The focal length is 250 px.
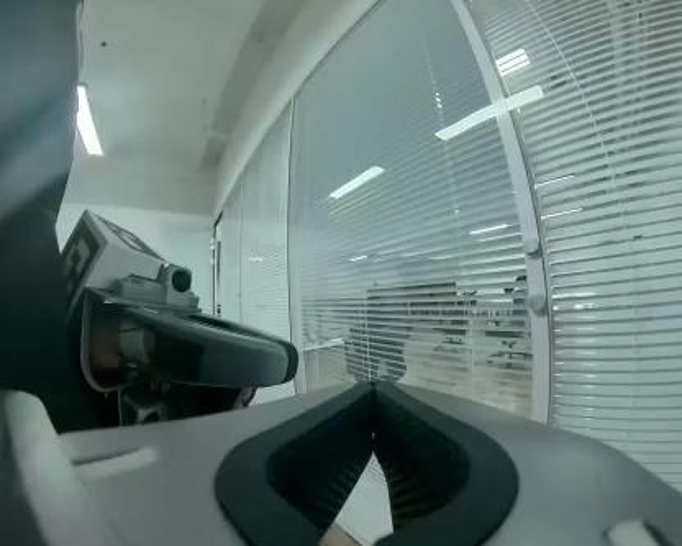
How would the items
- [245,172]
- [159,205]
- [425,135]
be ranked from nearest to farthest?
[425,135] < [245,172] < [159,205]

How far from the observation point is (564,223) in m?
0.28

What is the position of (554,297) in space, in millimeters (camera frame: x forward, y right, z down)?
(298, 331, 40)

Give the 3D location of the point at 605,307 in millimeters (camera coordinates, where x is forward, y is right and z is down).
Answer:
(232, 374, 52)

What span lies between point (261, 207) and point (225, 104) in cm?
161.5

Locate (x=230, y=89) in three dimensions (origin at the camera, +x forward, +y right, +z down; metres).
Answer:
(1.976, -1.102, -1.711)

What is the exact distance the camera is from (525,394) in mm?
336

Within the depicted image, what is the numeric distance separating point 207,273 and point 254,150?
6.629ft

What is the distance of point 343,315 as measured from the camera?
0.80 meters

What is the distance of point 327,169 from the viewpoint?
87.1cm

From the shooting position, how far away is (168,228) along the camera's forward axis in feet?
9.62

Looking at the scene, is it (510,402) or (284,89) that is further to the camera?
(284,89)

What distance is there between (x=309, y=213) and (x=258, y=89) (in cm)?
163.5

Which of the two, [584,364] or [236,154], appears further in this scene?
[236,154]

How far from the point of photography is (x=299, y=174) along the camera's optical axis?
3.474 ft

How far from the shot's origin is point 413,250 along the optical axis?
561mm

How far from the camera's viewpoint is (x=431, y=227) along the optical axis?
516mm

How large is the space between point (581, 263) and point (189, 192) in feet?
12.53

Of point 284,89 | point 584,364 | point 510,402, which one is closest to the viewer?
point 584,364

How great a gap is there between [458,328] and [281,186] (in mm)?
1090

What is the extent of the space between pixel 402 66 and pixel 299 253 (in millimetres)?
770

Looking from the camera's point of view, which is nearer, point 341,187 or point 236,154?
point 341,187

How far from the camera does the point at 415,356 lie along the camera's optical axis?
558 mm
